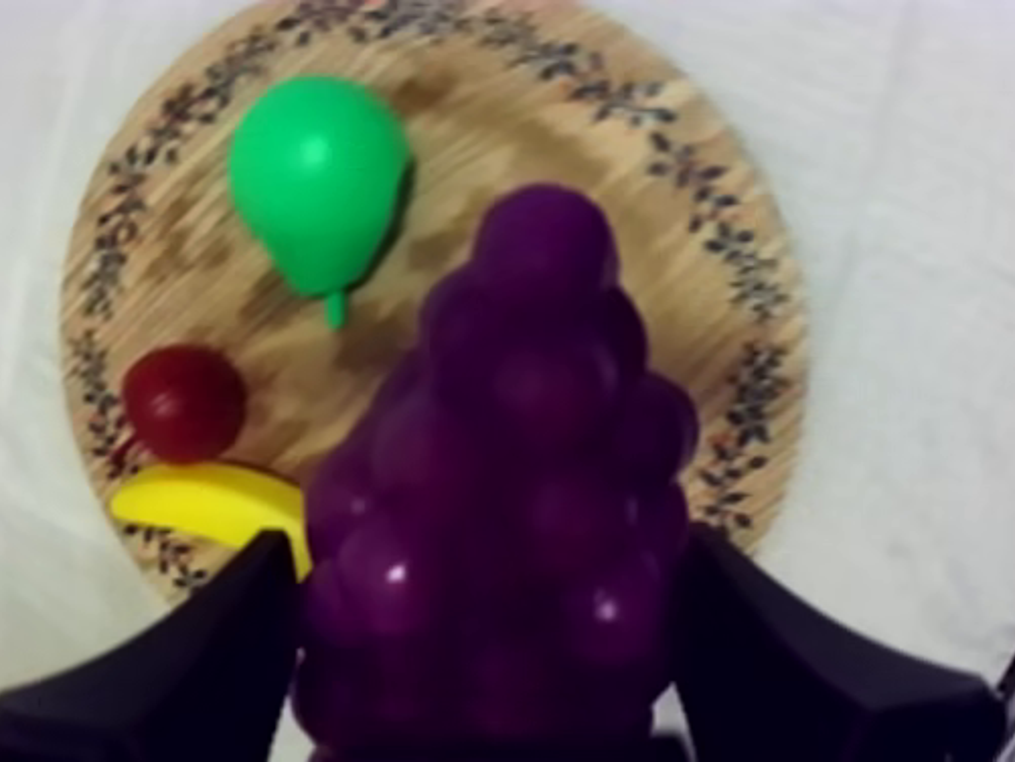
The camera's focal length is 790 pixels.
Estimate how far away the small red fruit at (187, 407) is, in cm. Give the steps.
True span ≈ 4.9 cm
Edge pixels: (172, 345), (201, 461)
Apparent span = √((201 − 172)² + (461 − 345)²) = 120 px
Distance from the camera = focal length × true span / apparent span = 790 × 4.9 / 120 = 32.3 cm
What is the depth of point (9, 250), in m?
0.349
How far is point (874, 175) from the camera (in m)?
0.270
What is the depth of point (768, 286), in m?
0.277
